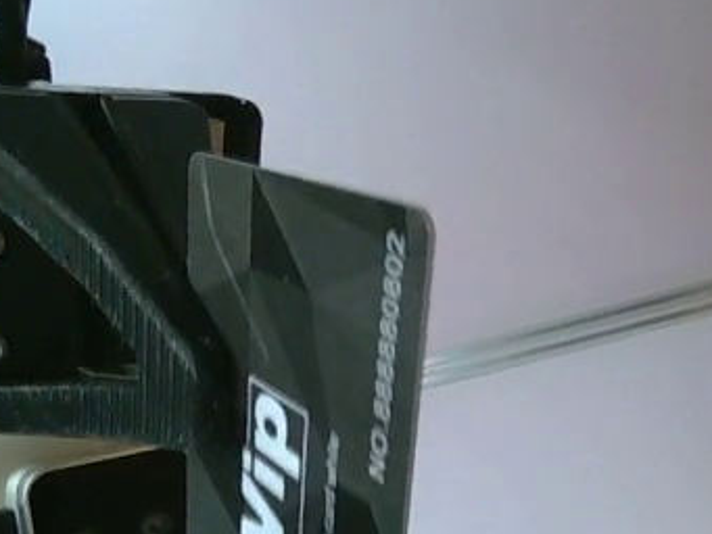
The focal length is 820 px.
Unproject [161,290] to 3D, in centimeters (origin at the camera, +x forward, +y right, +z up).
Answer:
(12.0, -2.8, -0.4)

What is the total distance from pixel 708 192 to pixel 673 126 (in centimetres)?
9.5

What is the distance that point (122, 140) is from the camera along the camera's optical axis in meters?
0.15

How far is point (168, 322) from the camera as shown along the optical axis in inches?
4.49

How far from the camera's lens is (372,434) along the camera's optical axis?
87mm

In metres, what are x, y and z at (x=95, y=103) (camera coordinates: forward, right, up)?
(0.162, -0.051, 0.032)

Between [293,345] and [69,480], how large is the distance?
0.12m

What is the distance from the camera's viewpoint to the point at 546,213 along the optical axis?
0.85 m

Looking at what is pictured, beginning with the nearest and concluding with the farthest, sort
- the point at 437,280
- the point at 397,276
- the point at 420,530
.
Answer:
the point at 397,276 → the point at 420,530 → the point at 437,280

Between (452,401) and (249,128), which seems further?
(452,401)

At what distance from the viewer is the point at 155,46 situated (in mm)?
728

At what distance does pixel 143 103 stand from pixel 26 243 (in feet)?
0.12

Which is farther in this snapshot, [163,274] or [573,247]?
[573,247]

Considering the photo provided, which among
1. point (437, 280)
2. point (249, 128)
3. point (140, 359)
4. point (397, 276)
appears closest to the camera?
point (397, 276)

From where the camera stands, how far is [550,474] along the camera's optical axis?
32.37 inches

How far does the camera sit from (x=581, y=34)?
725mm

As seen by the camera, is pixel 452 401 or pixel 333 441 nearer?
pixel 333 441

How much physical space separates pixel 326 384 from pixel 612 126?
29.36 inches

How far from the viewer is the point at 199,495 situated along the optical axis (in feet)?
0.41

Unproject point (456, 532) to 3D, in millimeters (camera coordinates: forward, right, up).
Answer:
(809, 101, -269)

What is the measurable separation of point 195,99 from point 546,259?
0.73 meters

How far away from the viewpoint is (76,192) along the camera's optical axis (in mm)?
134
